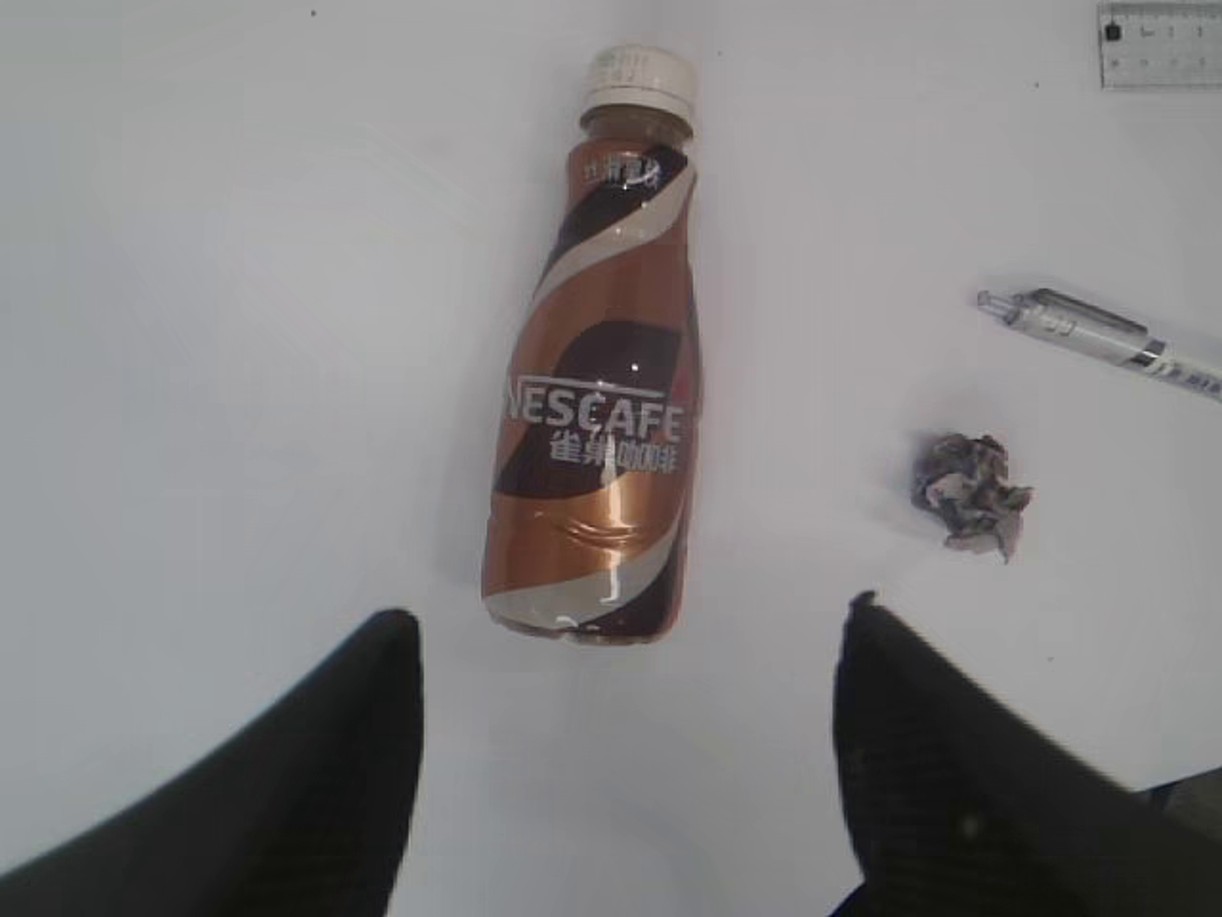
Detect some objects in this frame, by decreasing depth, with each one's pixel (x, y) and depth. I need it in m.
1. clear ruler: [1142, 44]; 0.319 m
2. clear pen: [1051, 316]; 0.309 m
3. crumpled paper ball: [961, 480]; 0.294 m
4. brown coffee bottle: [596, 455]; 0.245 m

